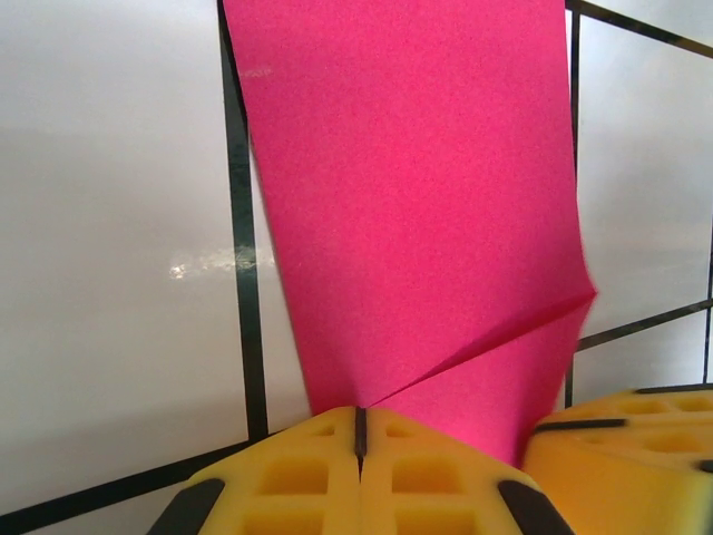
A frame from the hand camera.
How far does the point at (x=426, y=41) lie from the point of view of this shot?

Around 0.097 metres.

between the point at (x=466, y=487) and the point at (x=602, y=140) which is further from camera

The point at (x=602, y=140).

From this vantage point, how far off is the point at (x=704, y=311)?

Around 0.185 metres.

